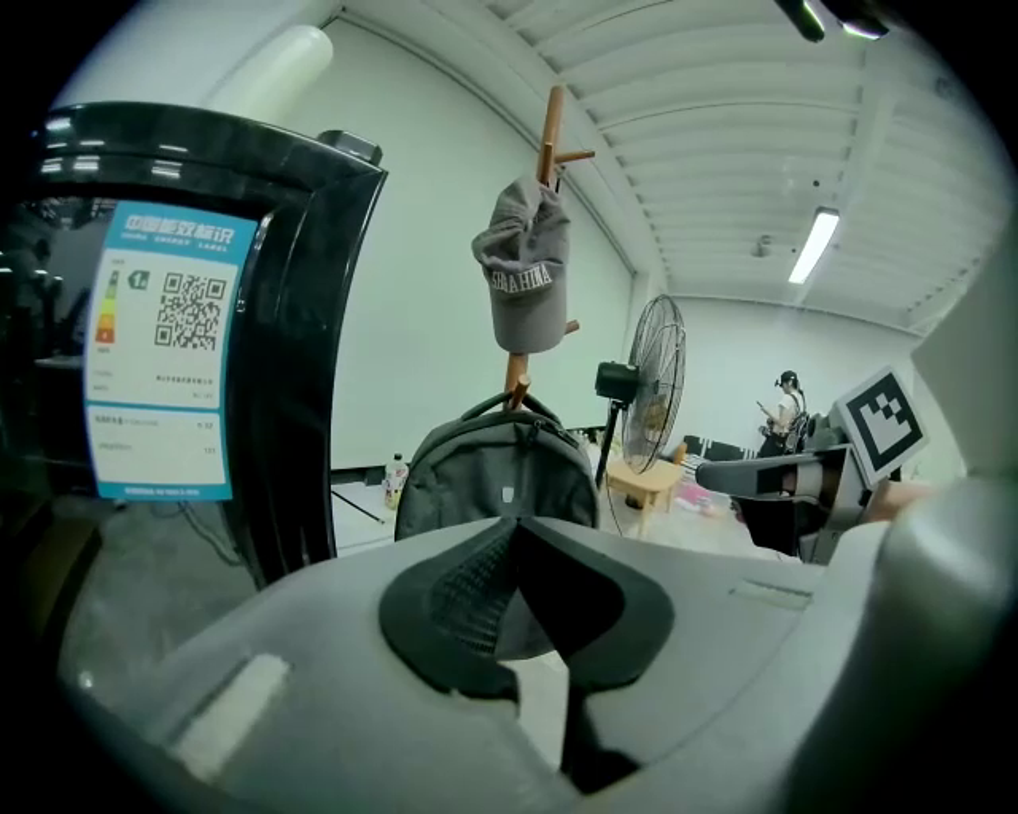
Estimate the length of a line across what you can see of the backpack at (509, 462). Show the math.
Physical size ≈ 24.0 cm
Edge pixels: (409, 469), (587, 457)
Size in pixels = √((587 - 409)² + (469 - 457)²) = 178 px
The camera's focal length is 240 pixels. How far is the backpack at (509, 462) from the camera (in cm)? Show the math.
Distance from the camera = focal length × physical size / size in pixels = 240 × 24.0 / 178 = 32.4 cm
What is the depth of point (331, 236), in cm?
7.1
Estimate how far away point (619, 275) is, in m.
2.365
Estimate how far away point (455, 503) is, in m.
0.321
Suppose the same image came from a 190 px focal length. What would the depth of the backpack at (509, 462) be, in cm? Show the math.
Distance from the camera = focal length × physical size / size in pixels = 190 × 24.0 / 178 = 25.6 cm
